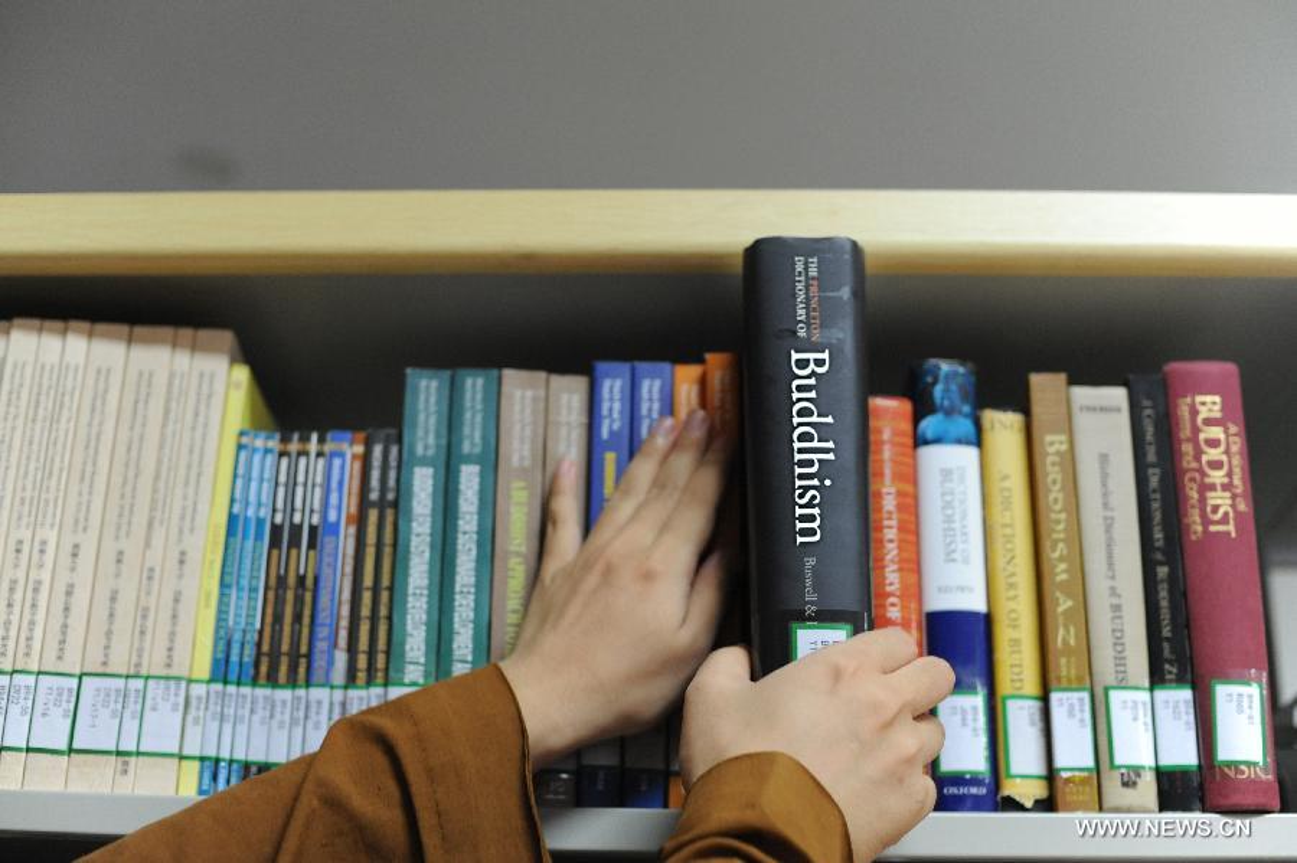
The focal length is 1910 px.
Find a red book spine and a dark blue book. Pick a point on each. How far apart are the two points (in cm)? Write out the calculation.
Red book spine: pixel (1224, 587), depth ~ 94.3 cm
Dark blue book: pixel (957, 575), depth ~ 95.9 cm
Gap across the image ~ 12.9 cm
Depth gap = 95.9 - 94.3 = 1.6 cm
Distance = sqrt(gap across the image**2 + depth gap**2) = sqrt(12.9**2 + 1.6**2) = 13.0 cm
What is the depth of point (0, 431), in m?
1.00
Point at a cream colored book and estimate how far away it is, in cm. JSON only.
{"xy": [118, 556], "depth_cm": 98.2}
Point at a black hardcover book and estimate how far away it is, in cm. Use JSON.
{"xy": [804, 445], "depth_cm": 93.3}
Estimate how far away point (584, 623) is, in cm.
94.1
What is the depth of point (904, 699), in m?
0.88
